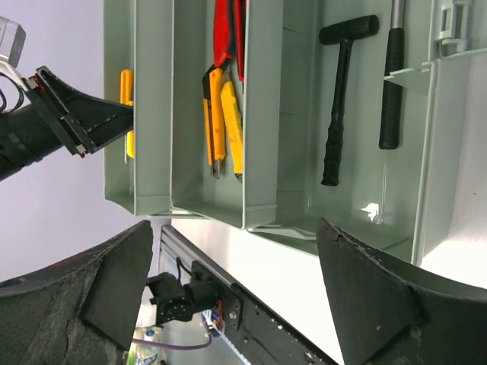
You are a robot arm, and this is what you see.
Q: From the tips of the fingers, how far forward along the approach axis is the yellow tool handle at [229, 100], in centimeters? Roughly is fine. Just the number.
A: 22
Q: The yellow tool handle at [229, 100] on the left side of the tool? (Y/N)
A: Y
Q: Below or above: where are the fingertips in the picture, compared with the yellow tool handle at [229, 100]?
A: below
